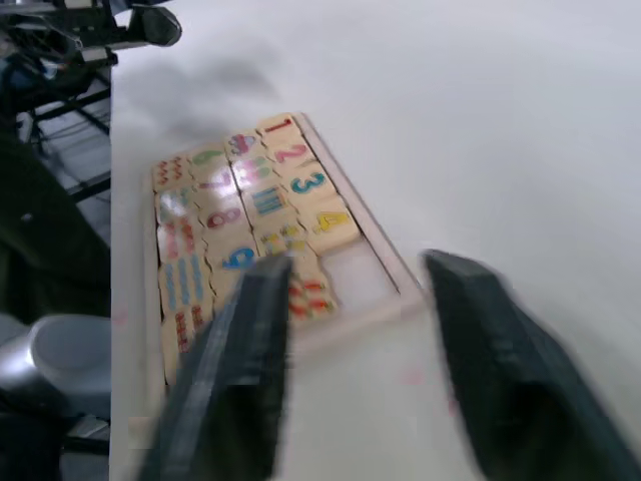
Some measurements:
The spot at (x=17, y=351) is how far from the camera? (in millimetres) 334 millimetres
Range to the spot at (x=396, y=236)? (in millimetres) 202 millimetres
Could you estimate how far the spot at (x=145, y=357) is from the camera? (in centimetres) 18.5 centimetres
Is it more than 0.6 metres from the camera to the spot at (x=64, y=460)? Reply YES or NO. NO
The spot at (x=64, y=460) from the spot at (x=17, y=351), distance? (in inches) 4.0 inches
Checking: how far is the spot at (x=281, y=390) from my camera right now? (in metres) 0.069 metres
